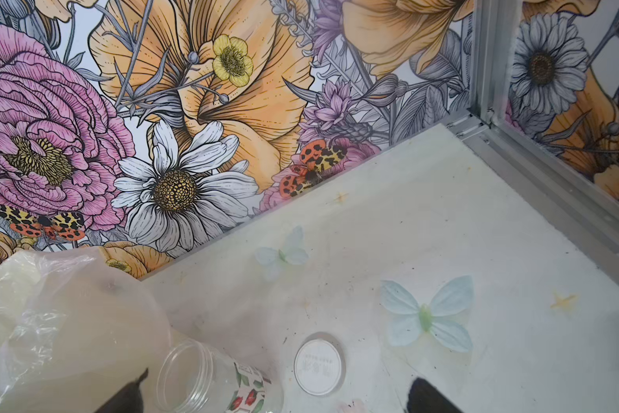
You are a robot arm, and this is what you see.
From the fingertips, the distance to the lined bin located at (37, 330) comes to 227 millimetres.
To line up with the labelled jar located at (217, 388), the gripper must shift left.
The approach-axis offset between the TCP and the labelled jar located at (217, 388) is 102 millimetres.
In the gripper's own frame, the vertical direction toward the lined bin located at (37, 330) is down.
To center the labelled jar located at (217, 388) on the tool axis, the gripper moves 53 millimetres to the left and 137 millimetres down.
